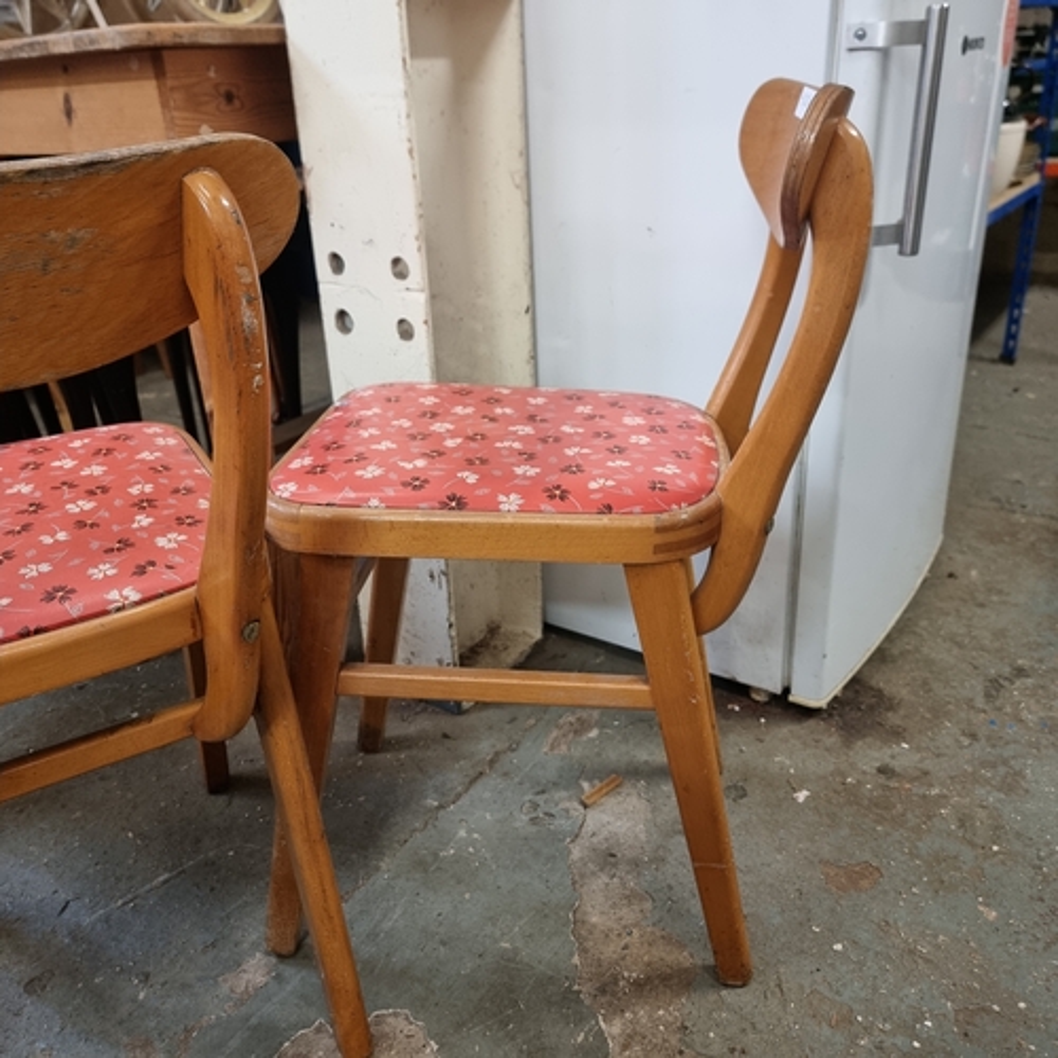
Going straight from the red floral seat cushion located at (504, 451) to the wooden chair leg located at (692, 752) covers 0.3 m.
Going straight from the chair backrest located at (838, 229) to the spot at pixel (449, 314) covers 0.7 m.
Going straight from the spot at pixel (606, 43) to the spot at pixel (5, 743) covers 1.1 m.
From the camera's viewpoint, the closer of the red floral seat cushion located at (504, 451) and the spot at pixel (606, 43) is the red floral seat cushion located at (504, 451).
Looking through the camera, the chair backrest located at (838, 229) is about 1.1 m away.
